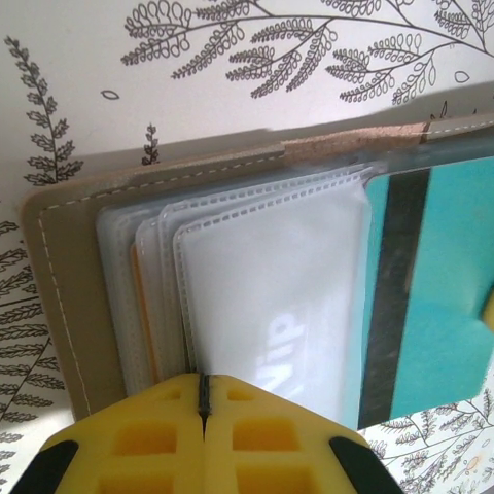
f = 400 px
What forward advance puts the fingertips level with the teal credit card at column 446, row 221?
about 2.9 centimetres
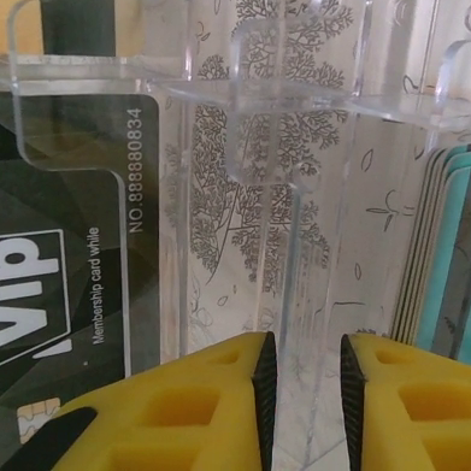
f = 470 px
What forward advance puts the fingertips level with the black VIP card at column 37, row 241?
about 0.9 centimetres
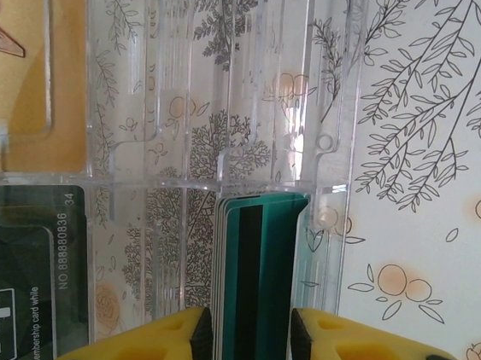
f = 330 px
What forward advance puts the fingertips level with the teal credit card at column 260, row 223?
about 3.1 centimetres
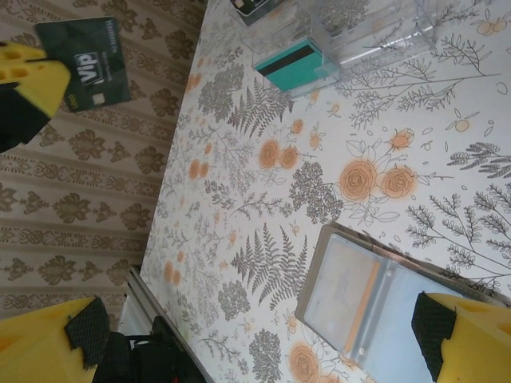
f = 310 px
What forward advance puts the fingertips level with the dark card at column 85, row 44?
about 19.8 centimetres
